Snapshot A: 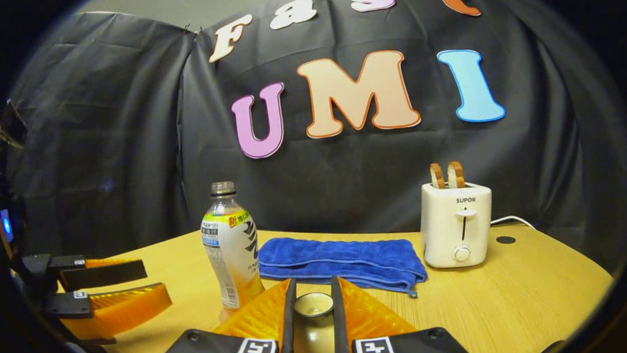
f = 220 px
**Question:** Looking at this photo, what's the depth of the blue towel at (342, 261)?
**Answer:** 382 mm

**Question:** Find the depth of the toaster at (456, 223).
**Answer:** 326 mm

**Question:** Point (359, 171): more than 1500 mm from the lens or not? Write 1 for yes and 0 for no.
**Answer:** 0

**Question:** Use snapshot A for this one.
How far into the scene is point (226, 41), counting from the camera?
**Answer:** 1038 mm

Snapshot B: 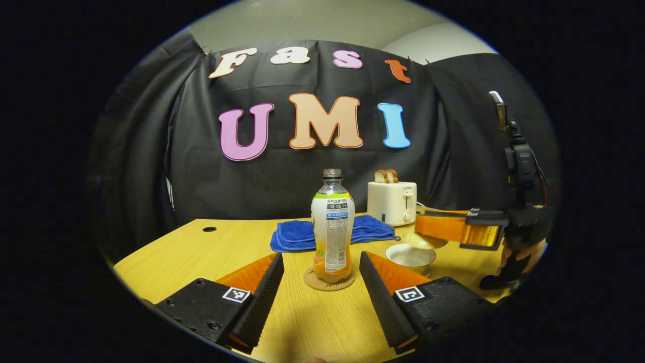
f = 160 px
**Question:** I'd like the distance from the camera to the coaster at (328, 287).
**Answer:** 195 mm

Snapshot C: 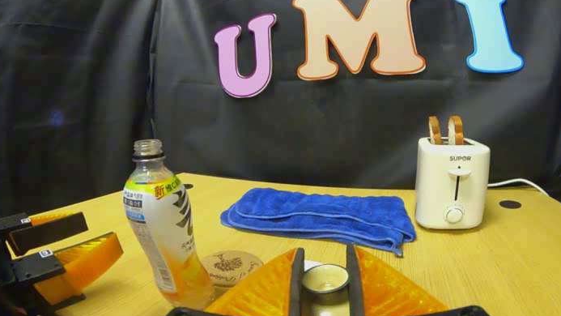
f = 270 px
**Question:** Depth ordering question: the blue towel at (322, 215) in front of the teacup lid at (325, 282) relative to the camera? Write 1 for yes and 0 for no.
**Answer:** 0

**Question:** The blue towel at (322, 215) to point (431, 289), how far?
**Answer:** 251 mm

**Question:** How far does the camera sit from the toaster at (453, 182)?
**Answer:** 369 mm

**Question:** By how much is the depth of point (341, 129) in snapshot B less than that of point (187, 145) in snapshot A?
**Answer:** 288 mm

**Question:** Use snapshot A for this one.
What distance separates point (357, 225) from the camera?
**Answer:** 741 mm

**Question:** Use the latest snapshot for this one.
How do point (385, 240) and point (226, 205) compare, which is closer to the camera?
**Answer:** point (385, 240)

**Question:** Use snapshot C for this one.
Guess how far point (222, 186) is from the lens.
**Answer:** 800 mm

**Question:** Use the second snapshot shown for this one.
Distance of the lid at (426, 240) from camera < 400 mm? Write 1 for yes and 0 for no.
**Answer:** 1

